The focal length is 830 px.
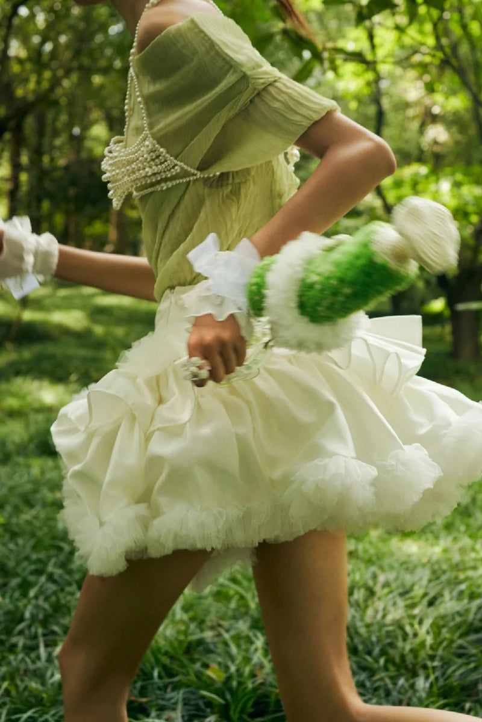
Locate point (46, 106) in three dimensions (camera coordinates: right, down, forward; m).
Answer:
(-2.13, -2.79, 9.13)

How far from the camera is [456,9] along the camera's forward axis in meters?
3.97

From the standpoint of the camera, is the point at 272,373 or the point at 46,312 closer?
the point at 272,373

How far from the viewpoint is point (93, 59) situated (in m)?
9.96

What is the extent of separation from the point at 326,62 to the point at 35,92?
7.00 m

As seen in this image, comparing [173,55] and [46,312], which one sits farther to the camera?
[46,312]

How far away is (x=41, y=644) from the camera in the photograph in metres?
2.96

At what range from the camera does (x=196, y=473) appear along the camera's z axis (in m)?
1.37

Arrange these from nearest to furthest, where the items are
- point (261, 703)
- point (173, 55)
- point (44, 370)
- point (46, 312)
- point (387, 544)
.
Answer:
point (173, 55), point (261, 703), point (387, 544), point (44, 370), point (46, 312)

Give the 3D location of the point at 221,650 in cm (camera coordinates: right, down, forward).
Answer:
(-7, 99, 285)

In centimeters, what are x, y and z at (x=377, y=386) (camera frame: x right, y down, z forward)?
(26, 5, 157)

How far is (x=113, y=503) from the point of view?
1.40m

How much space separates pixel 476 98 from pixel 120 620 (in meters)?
2.98

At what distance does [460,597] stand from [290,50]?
2097mm

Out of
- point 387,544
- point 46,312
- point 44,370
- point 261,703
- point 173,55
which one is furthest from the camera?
point 46,312

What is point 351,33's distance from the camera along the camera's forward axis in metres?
6.97

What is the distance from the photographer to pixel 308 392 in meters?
1.43

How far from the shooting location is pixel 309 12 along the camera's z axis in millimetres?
14383

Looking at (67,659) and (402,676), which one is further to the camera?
(402,676)

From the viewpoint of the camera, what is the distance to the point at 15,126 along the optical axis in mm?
9750

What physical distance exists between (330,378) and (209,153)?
0.46 m

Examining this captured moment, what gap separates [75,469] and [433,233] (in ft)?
2.51

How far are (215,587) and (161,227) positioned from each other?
2.14m
